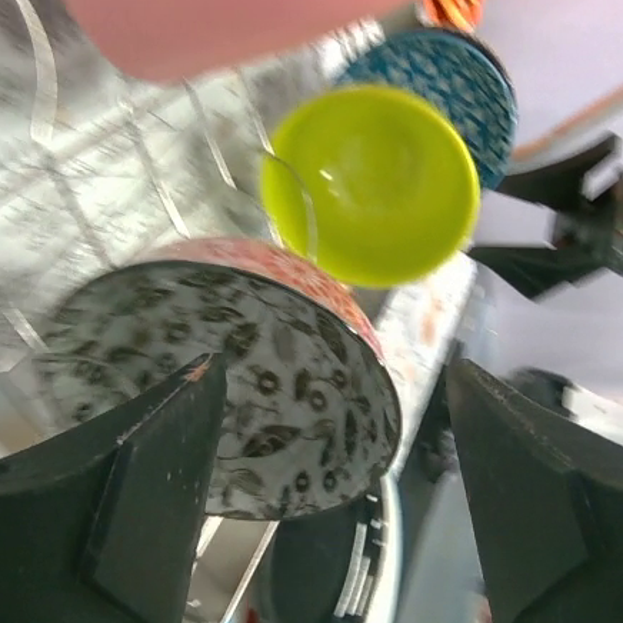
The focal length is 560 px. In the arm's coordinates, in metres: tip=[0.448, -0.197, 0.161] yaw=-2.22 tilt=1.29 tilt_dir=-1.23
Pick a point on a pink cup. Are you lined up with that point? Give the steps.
Pink cup: pixel (169, 16)
Spot straight below the gripper: (18, 355)
Gap right in the picture ≈ -0.004 m
Gap up in the picture ≈ 0.113 m
Picture right, in the arm's axes = (cos(yaw), sin(yaw)) = (cos(-2.22), sin(-2.22)) = (-0.605, -0.797)
Picture up, in the arm's axes = (-sin(yaw), cos(yaw)) = (0.797, -0.605)
Move = gap right · picture right + gap up · picture up = -0.004 · (-0.605, -0.797) + 0.113 · (0.797, -0.605) = (0.092, -0.065) m
Goal = tip + move = (0.448, -0.197) + (0.092, -0.065) = (0.540, -0.262) m
Distance to move = √(0.092² + (-0.065)²) = 0.113 m
Lined up (within 0.02 m)? 0.113 ≥ 0.02, so no
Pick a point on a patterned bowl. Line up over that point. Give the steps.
Patterned bowl: pixel (309, 442)
Spot straight below the gripper: (18, 355)
Gap right in the picture ≈ 0.042 m
Gap up in the picture ≈ -0.029 m
Picture right, in the arm's axes = (cos(yaw), sin(yaw)) = (cos(-2.22), sin(-2.22)) = (-0.605, -0.797)
Picture up, in the arm's axes = (-sin(yaw), cos(yaw)) = (0.797, -0.605)
Move = gap right · picture right + gap up · picture up = 0.042 · (-0.605, -0.797) + (-0.029) · (0.797, -0.605) = (-0.049, -0.016) m
Goal = tip + move = (0.448, -0.197) + (-0.049, -0.016) = (0.399, -0.213) m
Distance to move = √((-0.049)² + (-0.016)²) = 0.052 m
Lined up already (within 0.02 m)? 0.052 ≥ 0.02, so no
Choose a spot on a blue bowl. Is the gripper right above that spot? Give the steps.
Blue bowl: pixel (442, 66)
Spot straight below the gripper: (18, 355)
Gap right in the picture ≈ 0.178 m
Gap up in the picture ≈ 0.166 m
Picture right, in the arm's axes = (cos(yaw), sin(yaw)) = (cos(-2.22), sin(-2.22)) = (-0.605, -0.797)
Picture up, in the arm's axes = (-sin(yaw), cos(yaw)) = (0.797, -0.605)
Move = gap right · picture right + gap up · picture up = 0.178 · (-0.605, -0.797) + 0.166 · (0.797, -0.605) = (0.025, -0.242) m
Goal = tip + move = (0.448, -0.197) + (0.025, -0.242) = (0.473, -0.439) m
Distance to move = √(0.025² + (-0.242)²) = 0.243 m
Lined up (within 0.02 m)? 0.243 ≥ 0.02, so no
